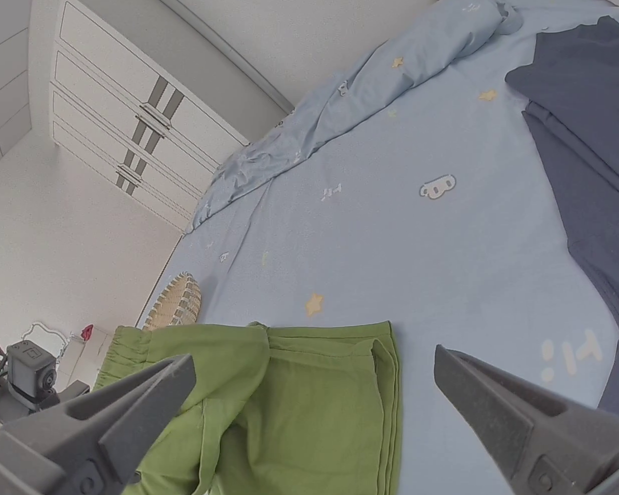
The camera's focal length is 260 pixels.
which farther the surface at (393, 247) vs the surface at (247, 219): surface at (247, 219)
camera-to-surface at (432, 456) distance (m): 0.170
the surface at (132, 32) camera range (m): 0.961
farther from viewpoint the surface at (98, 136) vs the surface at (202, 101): surface at (98, 136)
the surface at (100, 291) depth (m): 2.560
